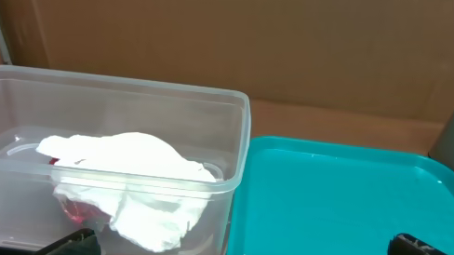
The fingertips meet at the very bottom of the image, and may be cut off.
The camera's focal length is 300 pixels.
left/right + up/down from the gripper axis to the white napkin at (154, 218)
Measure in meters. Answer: left: 0.081 meters and down: 0.111 meters
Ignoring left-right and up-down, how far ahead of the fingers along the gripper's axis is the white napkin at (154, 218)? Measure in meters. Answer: 0.140 meters
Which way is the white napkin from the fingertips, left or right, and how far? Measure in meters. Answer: left: 0.081 meters
